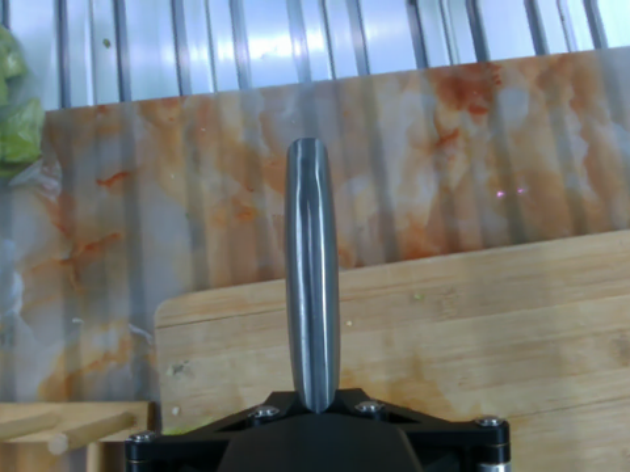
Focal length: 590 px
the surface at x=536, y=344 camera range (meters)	0.341
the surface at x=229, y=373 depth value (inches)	13.4
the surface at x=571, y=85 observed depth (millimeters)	395
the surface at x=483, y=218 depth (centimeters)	37.6
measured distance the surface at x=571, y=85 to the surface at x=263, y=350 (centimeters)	26.6
